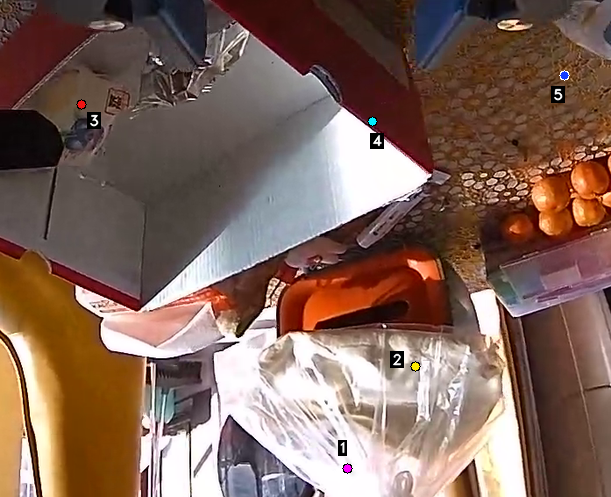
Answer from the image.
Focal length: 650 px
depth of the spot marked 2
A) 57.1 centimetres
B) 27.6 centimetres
A

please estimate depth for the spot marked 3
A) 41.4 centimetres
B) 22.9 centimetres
A

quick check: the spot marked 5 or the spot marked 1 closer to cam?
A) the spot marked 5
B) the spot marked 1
A

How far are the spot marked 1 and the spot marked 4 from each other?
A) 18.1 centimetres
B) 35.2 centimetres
B

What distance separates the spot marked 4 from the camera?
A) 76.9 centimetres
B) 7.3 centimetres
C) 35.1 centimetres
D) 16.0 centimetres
C

